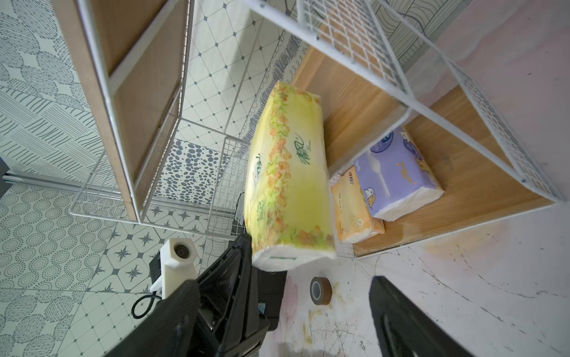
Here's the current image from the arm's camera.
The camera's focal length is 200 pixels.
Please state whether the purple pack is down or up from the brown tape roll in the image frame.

Up

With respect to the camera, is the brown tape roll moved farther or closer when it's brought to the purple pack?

Closer

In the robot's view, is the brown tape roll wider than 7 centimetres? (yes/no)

No

